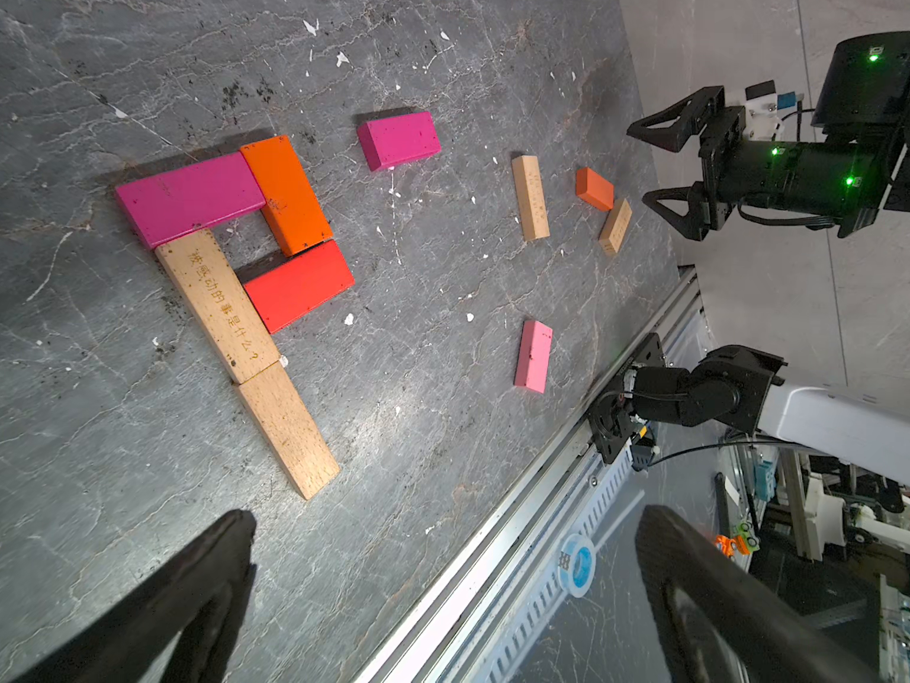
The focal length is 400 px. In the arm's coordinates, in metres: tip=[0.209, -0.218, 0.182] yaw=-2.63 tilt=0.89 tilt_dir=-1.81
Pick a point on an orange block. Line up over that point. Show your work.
Orange block: at (293, 212)
Where the gripper would land: (253, 441)
Gap right in the picture ≈ 0.009 m
Gap up in the picture ≈ 0.123 m
Picture right, in the arm's axes = (cos(yaw), sin(yaw)) = (cos(-2.63), sin(-2.63)) = (-0.872, -0.490)
Picture up, in the arm's axes = (-sin(yaw), cos(yaw)) = (0.490, -0.872)
Move = gap right × picture right + gap up × picture up = 0.009 × (-0.872, -0.490) + 0.123 × (0.490, -0.872) = (0.052, -0.112) m
New position = tip + move = (0.209, -0.218) + (0.052, -0.112) = (0.261, -0.330) m
Distance to move = √(0.052² + (-0.112)²) = 0.123 m
Already lined up (within 0.02 m)? 0.123 ≥ 0.02, so no
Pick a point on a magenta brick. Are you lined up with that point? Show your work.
Magenta brick: at (174, 202)
Where the gripper would land: (253, 441)
Gap right in the picture ≈ -0.047 m
Gap up in the picture ≈ 0.114 m
Picture right, in the arm's axes = (cos(yaw), sin(yaw)) = (cos(-2.63), sin(-2.63)) = (-0.872, -0.490)
Picture up, in the arm's axes = (-sin(yaw), cos(yaw)) = (0.490, -0.872)
Move = gap right × picture right + gap up × picture up = -0.047 × (-0.872, -0.490) + 0.114 × (0.490, -0.872) = (0.097, -0.076) m
New position = tip + move = (0.209, -0.218) + (0.097, -0.076) = (0.306, -0.294) m
Distance to move = √(0.097² + (-0.076)²) = 0.123 m
Lined up (within 0.02 m)? 0.123 ≥ 0.02, so no
